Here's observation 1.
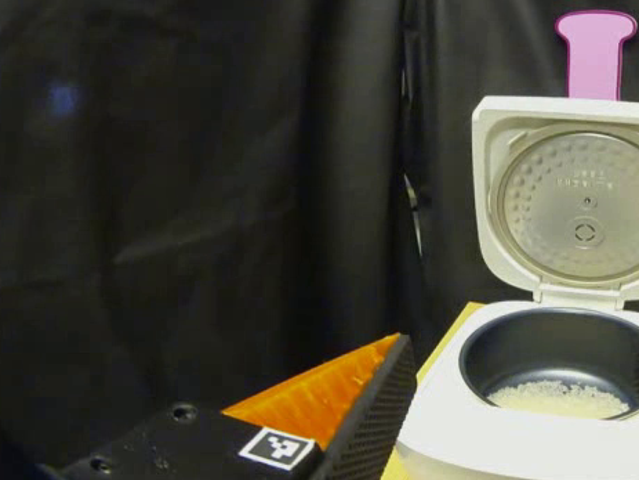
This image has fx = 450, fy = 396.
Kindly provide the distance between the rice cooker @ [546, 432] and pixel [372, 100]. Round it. 24 in.
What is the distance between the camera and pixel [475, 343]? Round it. 15 in.
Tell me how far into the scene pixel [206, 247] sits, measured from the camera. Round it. 22 in.
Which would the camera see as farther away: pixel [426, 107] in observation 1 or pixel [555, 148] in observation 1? Pixel [426, 107] in observation 1.
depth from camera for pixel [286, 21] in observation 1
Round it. 21 in.
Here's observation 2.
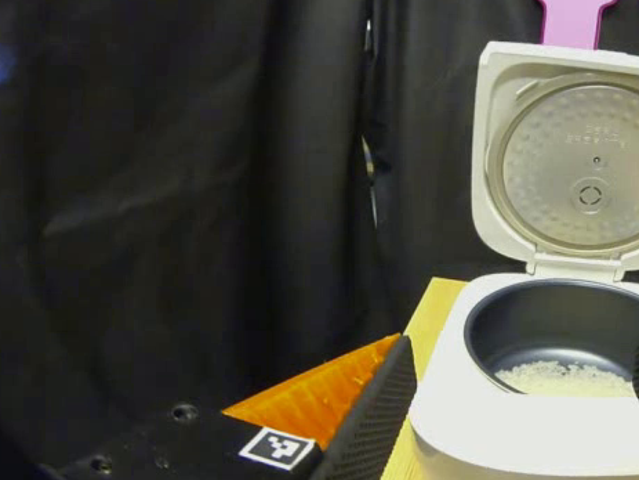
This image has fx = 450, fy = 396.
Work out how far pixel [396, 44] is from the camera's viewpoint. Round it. 25 in.
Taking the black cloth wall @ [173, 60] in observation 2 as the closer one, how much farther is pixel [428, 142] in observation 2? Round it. 10 in.
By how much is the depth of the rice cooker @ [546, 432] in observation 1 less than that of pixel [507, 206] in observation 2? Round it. 6 in.
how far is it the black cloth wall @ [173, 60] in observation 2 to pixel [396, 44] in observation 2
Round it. 15 in.
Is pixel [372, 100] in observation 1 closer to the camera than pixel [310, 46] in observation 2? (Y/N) N.
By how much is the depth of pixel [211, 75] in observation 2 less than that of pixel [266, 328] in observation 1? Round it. 7 in.
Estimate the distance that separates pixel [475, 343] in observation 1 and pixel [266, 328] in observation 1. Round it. 13 in.
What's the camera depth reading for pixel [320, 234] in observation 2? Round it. 28 in.
